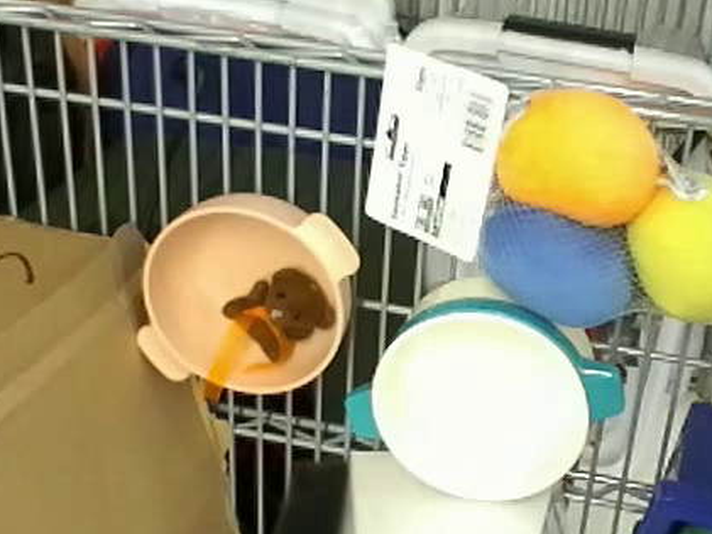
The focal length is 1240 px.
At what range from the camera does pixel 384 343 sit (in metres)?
0.778

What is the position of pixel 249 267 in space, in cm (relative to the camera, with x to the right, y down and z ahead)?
(-6.3, 0.1, 75.4)

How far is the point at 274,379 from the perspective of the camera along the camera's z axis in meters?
0.762

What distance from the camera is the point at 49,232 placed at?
2.624 ft

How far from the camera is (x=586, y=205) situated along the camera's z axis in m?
0.610

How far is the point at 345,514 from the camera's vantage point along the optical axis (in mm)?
141

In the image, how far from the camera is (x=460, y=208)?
66.9 centimetres

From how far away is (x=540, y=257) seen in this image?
62.6cm

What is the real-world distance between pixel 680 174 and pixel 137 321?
345mm

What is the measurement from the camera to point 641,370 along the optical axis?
0.694m

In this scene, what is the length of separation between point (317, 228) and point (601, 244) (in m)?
0.161

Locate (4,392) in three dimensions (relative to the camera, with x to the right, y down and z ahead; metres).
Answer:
(-0.177, 0.065, 0.646)

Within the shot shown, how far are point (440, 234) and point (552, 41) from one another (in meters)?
0.464

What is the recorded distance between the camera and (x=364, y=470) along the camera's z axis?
2.552 feet

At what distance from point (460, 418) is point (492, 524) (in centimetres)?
8.7

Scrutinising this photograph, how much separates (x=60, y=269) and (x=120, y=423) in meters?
0.098

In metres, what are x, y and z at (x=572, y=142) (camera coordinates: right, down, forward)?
(0.106, -0.060, 0.605)
